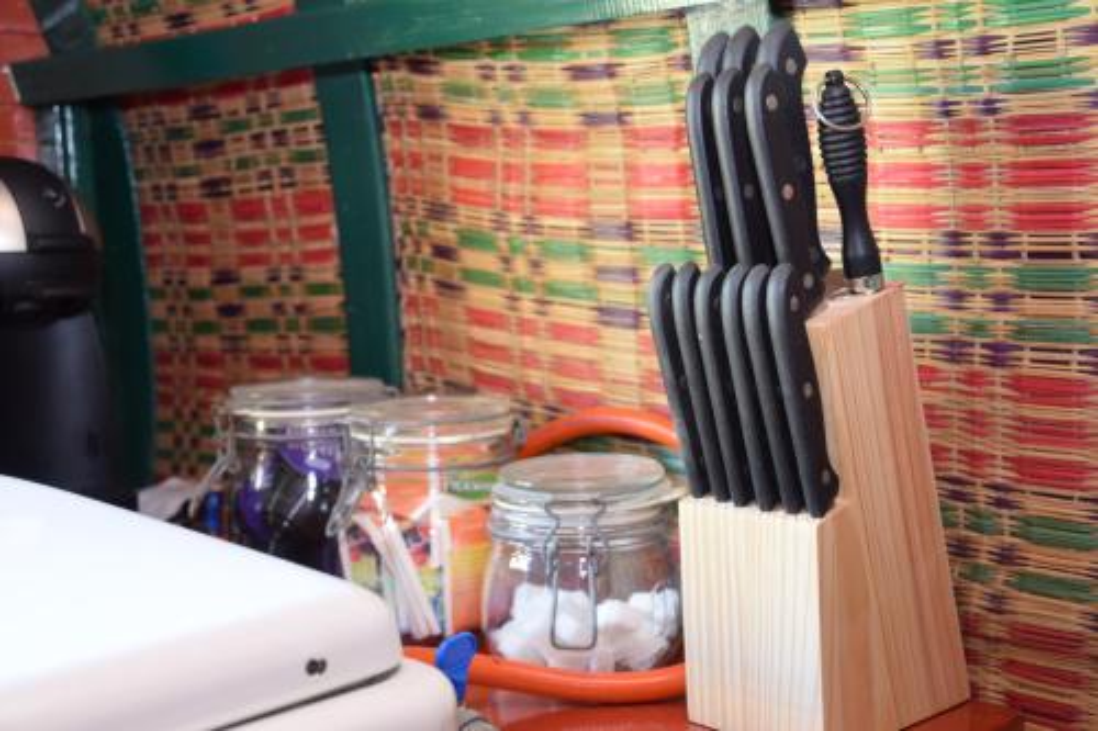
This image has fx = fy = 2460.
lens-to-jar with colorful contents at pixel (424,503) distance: 1.4 meters.
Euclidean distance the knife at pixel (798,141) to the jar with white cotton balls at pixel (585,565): 0.3 meters.
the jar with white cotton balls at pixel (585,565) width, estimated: 0.1 meters.
